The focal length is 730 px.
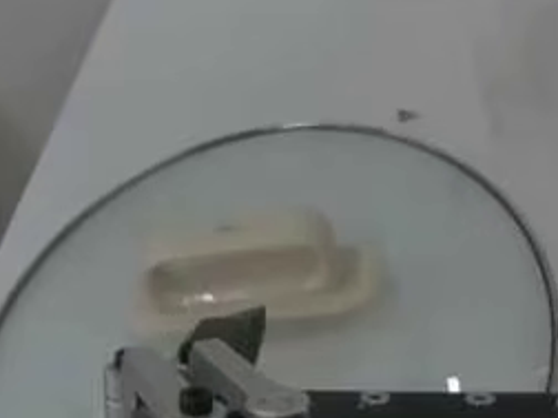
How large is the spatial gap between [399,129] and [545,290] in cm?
14.9

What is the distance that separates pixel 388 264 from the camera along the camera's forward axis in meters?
0.377

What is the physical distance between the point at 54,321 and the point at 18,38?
1.414ft

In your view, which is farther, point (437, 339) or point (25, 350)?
point (25, 350)

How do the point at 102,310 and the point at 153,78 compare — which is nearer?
the point at 102,310

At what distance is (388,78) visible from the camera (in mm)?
488

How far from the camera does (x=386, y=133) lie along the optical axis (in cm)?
44.4

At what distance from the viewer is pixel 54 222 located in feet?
1.496

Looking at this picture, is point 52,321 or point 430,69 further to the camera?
point 430,69

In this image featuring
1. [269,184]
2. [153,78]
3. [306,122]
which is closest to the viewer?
[269,184]

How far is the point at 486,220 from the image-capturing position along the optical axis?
0.383 metres

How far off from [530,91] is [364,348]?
211 millimetres

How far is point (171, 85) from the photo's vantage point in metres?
0.532

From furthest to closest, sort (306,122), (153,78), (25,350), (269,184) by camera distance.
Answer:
(153,78)
(306,122)
(269,184)
(25,350)

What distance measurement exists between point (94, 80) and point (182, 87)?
7.4 cm

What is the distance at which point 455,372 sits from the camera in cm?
32.7

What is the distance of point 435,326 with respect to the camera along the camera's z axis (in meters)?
0.345

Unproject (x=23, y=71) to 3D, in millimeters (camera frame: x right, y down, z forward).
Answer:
(-256, -140, 767)

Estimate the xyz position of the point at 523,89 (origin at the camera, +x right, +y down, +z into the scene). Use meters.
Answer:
(0.158, -0.077, 0.452)

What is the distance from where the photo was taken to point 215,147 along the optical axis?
0.467m

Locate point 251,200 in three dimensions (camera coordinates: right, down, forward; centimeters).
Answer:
(-1.5, -0.6, 42.8)

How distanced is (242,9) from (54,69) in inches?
10.32

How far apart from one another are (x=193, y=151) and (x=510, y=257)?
0.691ft
